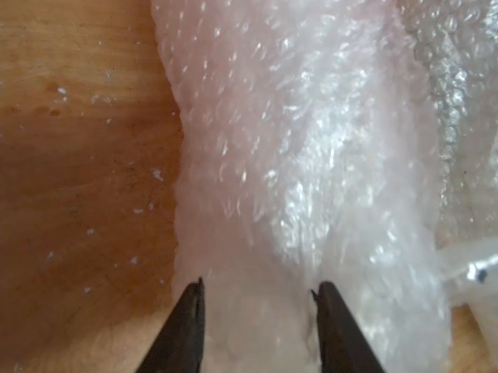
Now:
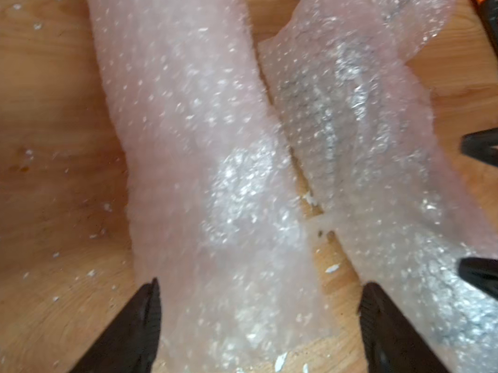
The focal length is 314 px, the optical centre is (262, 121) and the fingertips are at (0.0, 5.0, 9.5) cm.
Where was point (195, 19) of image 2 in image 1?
out of view
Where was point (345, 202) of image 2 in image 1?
[467, 202]
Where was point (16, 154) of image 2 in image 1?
[45, 92]
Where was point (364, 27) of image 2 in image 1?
out of view
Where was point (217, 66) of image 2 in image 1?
out of view
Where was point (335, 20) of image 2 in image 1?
out of view
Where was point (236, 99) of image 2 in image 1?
[346, 45]
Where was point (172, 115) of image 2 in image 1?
[248, 61]
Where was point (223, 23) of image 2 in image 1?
out of view
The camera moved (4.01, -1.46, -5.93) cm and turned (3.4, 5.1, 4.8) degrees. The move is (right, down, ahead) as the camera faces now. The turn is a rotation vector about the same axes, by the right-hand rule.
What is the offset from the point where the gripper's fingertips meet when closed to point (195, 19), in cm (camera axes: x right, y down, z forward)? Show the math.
Same point in image 1: out of view, so can't triangulate
Depth by eye ≈ 18.9 cm
Right of the camera ≈ -4.1 cm
Down from the camera ≈ -5.8 cm
Offset = (right, down, depth) - fingertips = (-4.1, -5.8, 18.9) - (0.0, 5.0, 9.5) = (-4.1, -10.8, 9.4) cm
Between the fingers? no
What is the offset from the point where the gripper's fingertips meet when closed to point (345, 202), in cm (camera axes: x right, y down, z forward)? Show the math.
Same point in image 1: (467, 202)
Lens distortion: small
Without the rotation = (467, 202) rotated by (-3.4, -5.1, -4.8) degrees = (438, 202)
Parallax in x = 438 - 345 = 93 px
Pixels from centre = 438 - 262 = 176 px
Depth = (focal length · move right - pixels from centre · move ahead) / parallax = (314 · 4.01 - 176 · (-5.93)) / 93 = (1259.14 - (-1043.68)) / 93 = 2302.82 / 93 = 24.8 cm
Right of the camera ≈ 6.5 cm
Down from the camera ≈ 6.0 cm
Offset = (right, down, depth) - fingertips = (6.5, 6.0, 24.8) - (0.0, 5.0, 9.5) = (6.5, 1.0, 15.3) cm
Between the fingers? no
